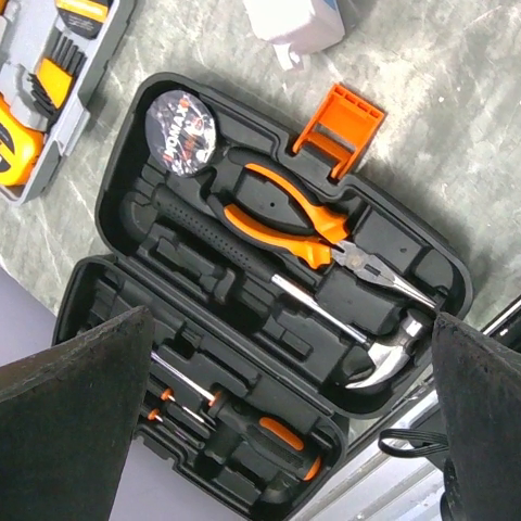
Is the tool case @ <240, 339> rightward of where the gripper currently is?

no

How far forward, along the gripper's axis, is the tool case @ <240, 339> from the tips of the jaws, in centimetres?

~9.0 centimetres

